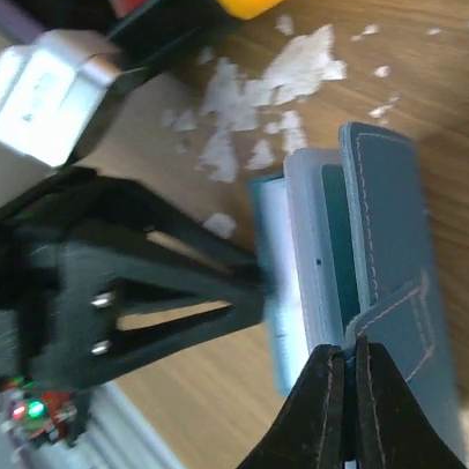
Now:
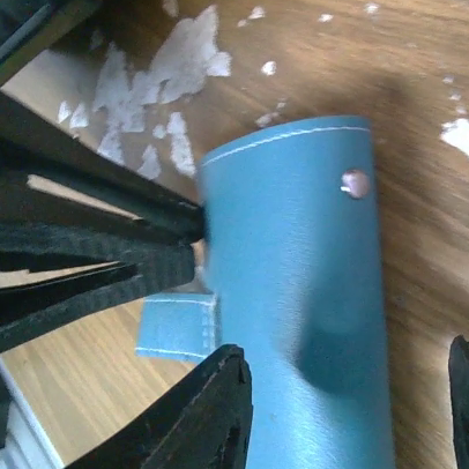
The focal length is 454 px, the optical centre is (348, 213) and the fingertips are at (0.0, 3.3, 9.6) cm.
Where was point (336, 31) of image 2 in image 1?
[443, 41]
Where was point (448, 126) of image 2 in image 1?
out of view
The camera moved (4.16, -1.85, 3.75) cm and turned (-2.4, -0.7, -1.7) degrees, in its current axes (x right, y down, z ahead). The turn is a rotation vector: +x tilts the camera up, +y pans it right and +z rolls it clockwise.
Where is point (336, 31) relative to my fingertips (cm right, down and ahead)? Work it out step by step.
In image 1: (443, 41)
Lens distortion: small
Corrected for the turn = (443, 41) rotated by (2.4, 0.7, 1.7) degrees = (456, 21)
Disparity in x = 456 − 336 = 120 px
Pixels from centre = 456 − 348 = 108 px
Depth = (focal length × move right − pixels from centre × move ahead) ÷ disparity = (454 × 4.16 − 108 × 3.75) ÷ 120 = (1888.64 − 405) ÷ 120 = 1483.64 ÷ 120 = 12.4 cm
Right of the camera = (x − centre x) × depth ÷ focal length = (336 − 348) × 12.4 ÷ 454 = -0.3 cm
Down from the camera = (y − centre y) × depth ÷ focal length = (31 − 213) × 12.4 ÷ 454 = -5.0 cm
Offset = (right, down, depth) − fingertips = (-0.3, -5.0, 12.4) − (0.0, 3.3, 9.6) = (-0.3, -8.3, 2.8) cm
Would the fingertips close on that exact spot? no
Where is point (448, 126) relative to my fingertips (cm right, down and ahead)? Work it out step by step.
In image 1: out of view, so can't triangulate
Estimated depth ≈ 10.7 cm
Right of the camera = (x − centre x) × depth ÷ focal length = (448 − 348) × 10.7 ÷ 454 = 2.4 cm
Down from the camera = (y − centre y) × depth ÷ focal length = (126 − 213) × 10.7 ÷ 454 = -2.1 cm
Offset = (right, down, depth) − fingertips = (2.4, -2.1, 10.7) − (0.0, 3.3, 9.6) = (2.4, -5.4, 1.1) cm
Would the fingertips close on that exact spot? no
